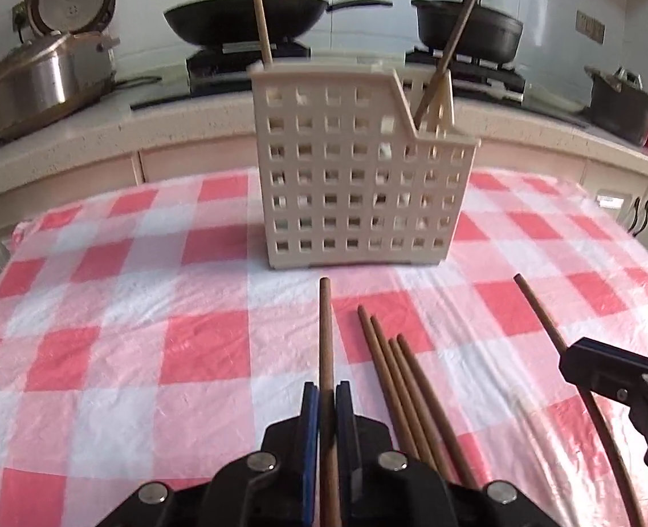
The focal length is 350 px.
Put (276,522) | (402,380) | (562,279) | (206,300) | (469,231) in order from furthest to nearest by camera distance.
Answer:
(469,231) → (562,279) → (206,300) → (402,380) → (276,522)

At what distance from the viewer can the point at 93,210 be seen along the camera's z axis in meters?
0.365

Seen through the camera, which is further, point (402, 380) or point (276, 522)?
point (402, 380)

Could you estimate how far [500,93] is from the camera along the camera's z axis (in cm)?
61.3

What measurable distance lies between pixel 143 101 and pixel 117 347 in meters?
0.362

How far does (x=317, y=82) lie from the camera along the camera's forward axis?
0.606 feet

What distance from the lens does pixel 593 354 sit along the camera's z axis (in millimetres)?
119

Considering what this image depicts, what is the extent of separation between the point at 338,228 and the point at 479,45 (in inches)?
23.30

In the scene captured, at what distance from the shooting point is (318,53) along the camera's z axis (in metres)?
0.846

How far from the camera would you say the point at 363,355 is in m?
0.203

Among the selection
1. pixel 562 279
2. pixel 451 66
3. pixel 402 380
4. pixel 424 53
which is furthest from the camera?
pixel 424 53

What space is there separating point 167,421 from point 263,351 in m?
0.071

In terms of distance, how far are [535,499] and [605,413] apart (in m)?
0.090

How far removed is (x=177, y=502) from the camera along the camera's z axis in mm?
57

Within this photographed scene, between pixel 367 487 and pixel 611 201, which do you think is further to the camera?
pixel 611 201

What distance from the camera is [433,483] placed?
2.39 inches

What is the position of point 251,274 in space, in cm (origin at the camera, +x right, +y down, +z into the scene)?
(-5.5, 0.8, 26.4)

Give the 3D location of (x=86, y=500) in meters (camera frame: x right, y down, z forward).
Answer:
(-0.124, 0.115, 0.118)

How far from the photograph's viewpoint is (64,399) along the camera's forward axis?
6.49 inches

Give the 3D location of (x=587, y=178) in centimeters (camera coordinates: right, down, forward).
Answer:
(50.8, -18.5, 53.2)

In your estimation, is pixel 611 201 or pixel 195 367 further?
pixel 611 201

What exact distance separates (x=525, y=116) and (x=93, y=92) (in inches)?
31.91

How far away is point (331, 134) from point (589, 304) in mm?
256
